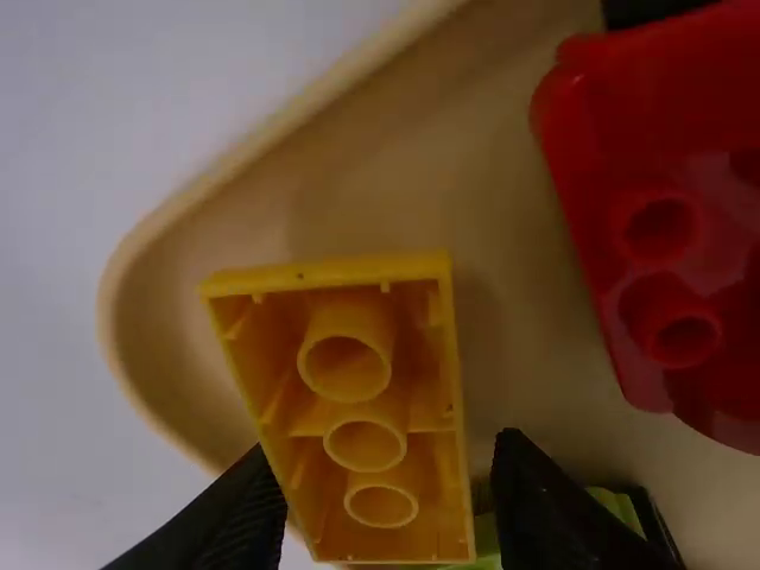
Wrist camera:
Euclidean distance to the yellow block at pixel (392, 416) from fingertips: 3 cm.
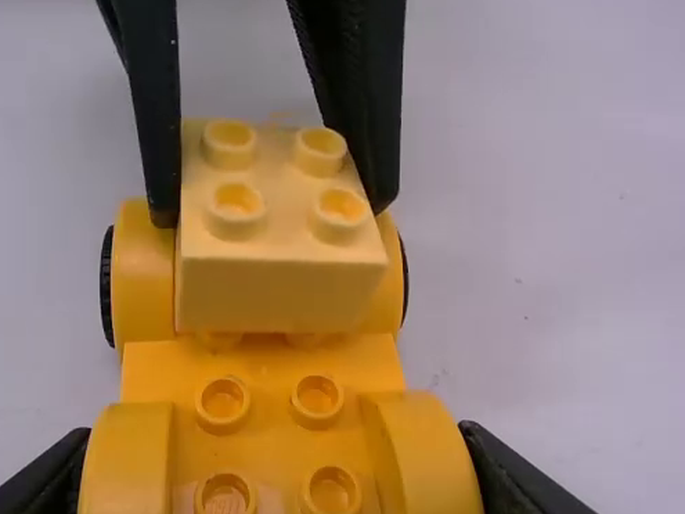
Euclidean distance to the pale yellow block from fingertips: 4 cm.
